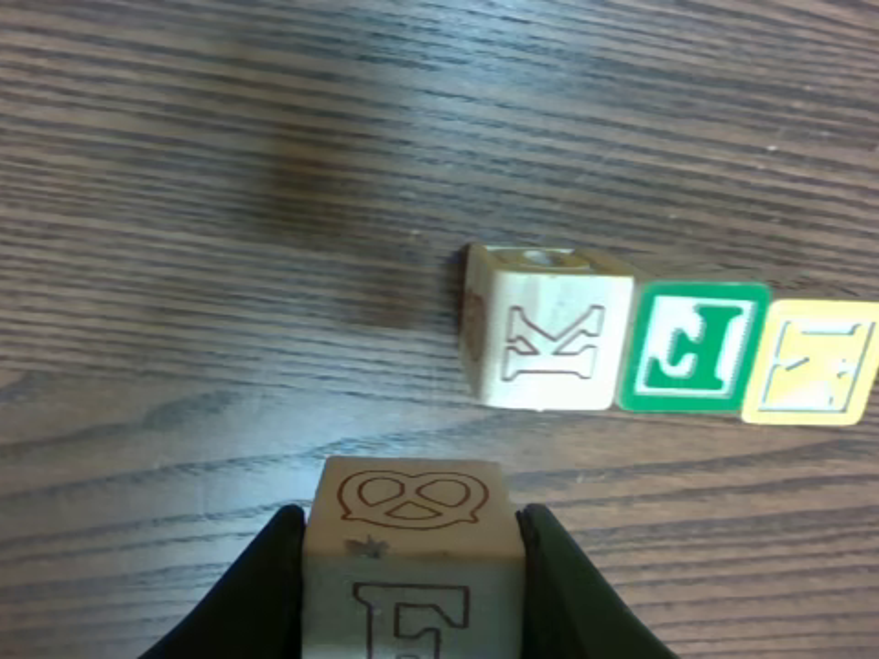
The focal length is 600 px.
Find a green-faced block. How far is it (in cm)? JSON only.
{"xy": [698, 319], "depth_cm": 12.4}
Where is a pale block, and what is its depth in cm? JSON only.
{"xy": [412, 555], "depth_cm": 7.9}
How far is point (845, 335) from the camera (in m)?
0.13
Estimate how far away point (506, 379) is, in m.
0.12
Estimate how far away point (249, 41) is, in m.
0.13
